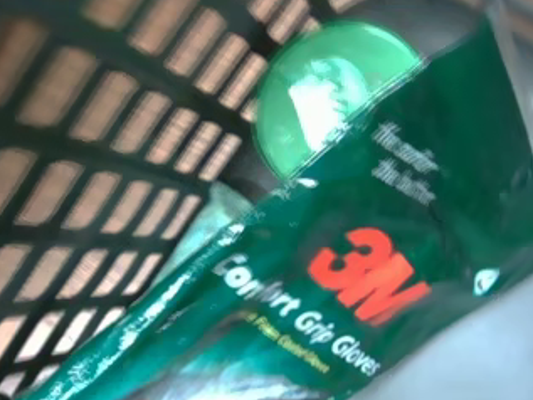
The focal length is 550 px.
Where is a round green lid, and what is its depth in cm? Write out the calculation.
Pixel: (335, 64)
Edges: (256, 138), (381, 29)
Size in pixels = √((381 - 256)² + (138 - 29)²) = 166 px
True size ≈ 5.9 cm
Distance from the camera = focal length · true size / size in pixels = 550 · 5.9 / 166 = 19.5 cm
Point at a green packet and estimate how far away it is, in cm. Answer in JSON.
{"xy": [412, 224], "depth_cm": 19.0}
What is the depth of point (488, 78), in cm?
15.9
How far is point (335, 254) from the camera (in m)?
0.19
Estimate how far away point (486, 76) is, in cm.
15.8
